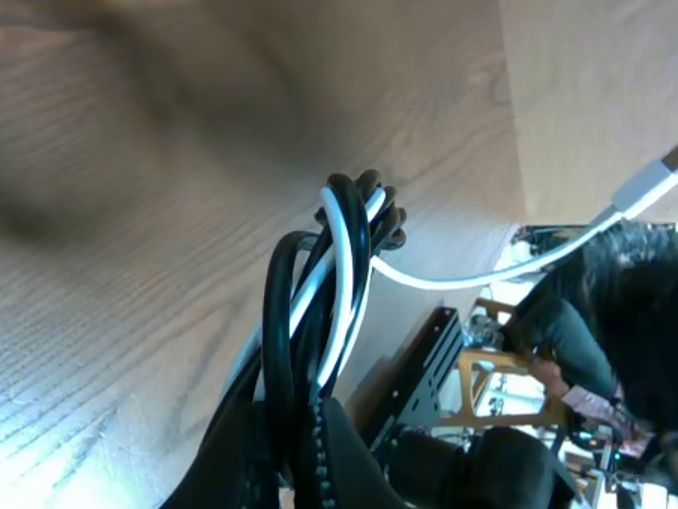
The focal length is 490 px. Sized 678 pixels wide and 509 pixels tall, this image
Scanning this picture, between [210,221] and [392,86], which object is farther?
[392,86]

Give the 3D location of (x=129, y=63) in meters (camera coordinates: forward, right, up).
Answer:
(0.257, -0.116, 0.105)

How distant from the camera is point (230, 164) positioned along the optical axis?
32.3cm

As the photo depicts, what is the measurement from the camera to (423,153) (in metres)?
0.559

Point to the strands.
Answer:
[321,283]

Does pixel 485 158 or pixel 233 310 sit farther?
pixel 485 158

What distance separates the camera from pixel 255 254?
1.141 feet

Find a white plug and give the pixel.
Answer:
(660,173)

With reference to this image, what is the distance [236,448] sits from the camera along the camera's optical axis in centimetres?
7.0

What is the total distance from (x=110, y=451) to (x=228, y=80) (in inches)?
9.41

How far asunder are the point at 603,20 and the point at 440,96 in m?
0.291

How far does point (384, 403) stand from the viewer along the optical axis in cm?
50.3

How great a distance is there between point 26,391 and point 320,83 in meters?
0.305

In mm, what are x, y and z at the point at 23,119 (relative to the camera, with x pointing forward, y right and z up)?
(214, -148, 64)

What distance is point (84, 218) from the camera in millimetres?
241

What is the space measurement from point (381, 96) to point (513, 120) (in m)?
0.422

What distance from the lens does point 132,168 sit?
0.861 feet

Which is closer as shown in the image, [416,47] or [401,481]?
[401,481]

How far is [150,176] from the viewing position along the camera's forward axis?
27.2 centimetres
